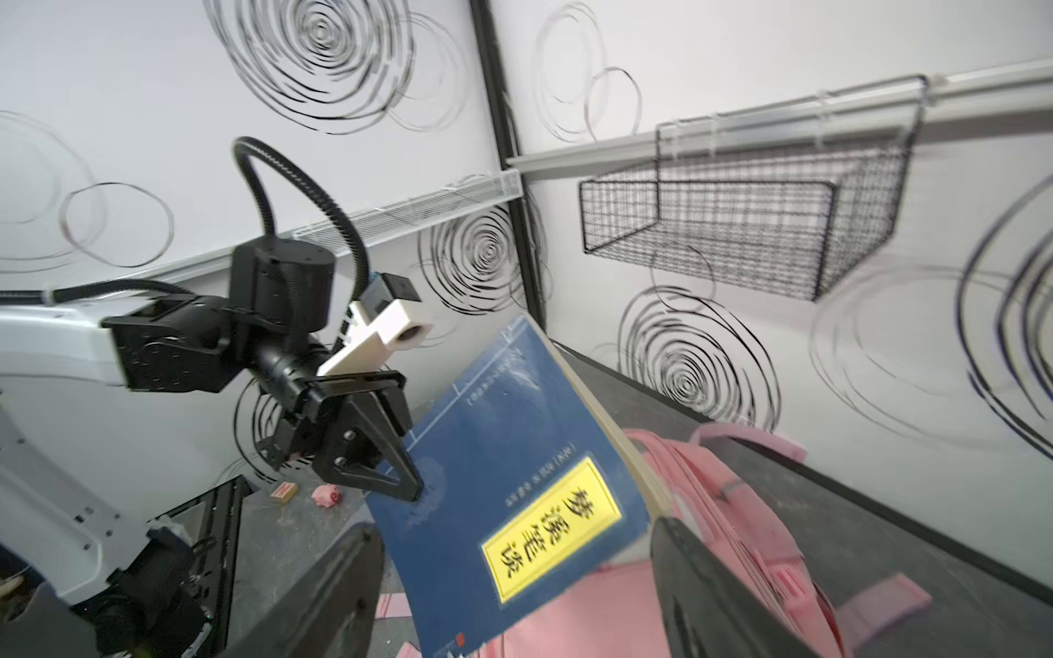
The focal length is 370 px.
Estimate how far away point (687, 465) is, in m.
0.481
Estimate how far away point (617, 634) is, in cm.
32.0
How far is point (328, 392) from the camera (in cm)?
25.5
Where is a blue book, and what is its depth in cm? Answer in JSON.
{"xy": [532, 505], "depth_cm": 20.3}
